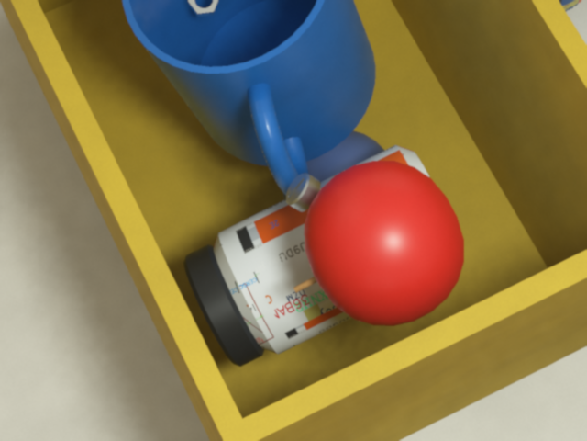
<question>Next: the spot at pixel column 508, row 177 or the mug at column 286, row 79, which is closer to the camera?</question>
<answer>mug at column 286, row 79</answer>
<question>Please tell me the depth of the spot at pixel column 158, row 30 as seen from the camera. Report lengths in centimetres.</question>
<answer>62.9</answer>
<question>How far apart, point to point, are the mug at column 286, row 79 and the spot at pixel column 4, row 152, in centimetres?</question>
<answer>21.0</answer>
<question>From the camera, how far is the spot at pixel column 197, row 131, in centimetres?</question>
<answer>73.4</answer>
